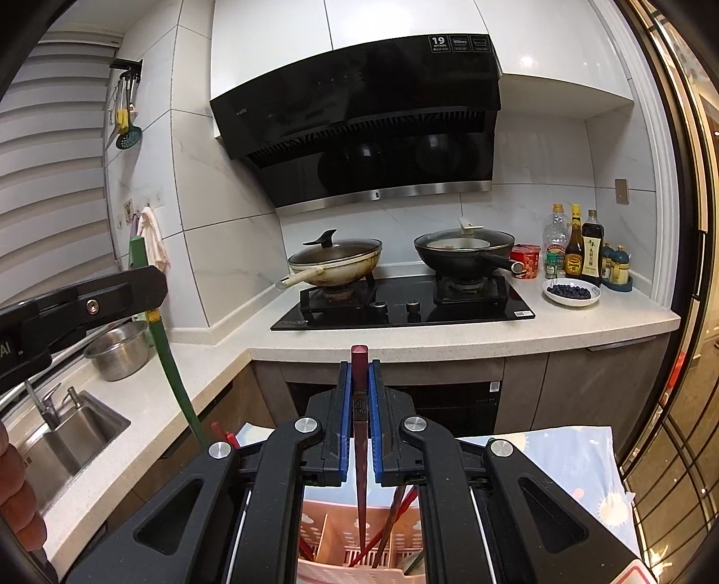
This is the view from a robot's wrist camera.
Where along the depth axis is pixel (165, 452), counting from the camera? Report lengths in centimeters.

40.7 centimeters.

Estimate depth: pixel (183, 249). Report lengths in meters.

0.686 meters.

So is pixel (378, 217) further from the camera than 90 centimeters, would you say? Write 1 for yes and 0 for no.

1

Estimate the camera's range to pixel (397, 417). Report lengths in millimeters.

85 millimeters.

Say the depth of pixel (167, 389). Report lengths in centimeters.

55.2 centimeters.

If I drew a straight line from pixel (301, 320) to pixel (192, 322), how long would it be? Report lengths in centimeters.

36.6 centimeters.

